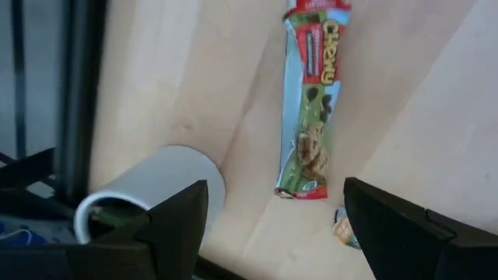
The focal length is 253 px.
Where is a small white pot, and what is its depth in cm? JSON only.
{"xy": [155, 190], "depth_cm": 14.4}
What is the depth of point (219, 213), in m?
0.210
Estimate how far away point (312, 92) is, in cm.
13.9
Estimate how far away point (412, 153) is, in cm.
16.3
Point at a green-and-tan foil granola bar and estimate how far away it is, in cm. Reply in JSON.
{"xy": [309, 101], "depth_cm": 14.1}
